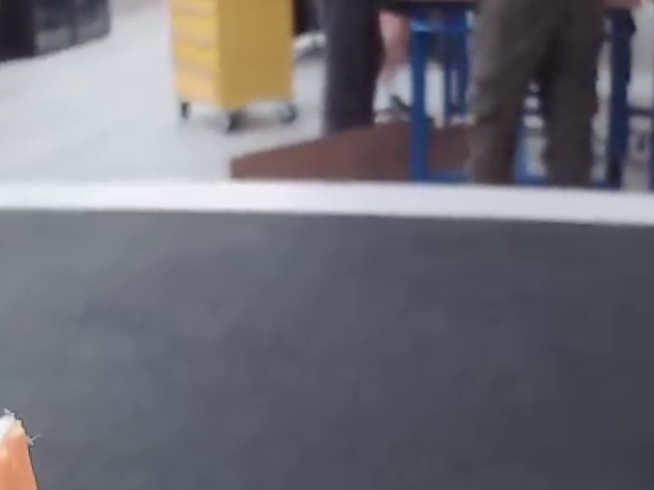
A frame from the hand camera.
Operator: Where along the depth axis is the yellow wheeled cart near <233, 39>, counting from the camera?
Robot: 4.78 m
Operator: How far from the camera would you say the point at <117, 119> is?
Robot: 5.29 m
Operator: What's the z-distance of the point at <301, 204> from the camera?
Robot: 1.05 m
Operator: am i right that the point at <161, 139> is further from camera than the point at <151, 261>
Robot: Yes
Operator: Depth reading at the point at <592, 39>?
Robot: 2.33 m
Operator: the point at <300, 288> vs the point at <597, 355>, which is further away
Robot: The point at <300, 288>
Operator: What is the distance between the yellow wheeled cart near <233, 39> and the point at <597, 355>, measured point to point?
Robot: 4.35 m
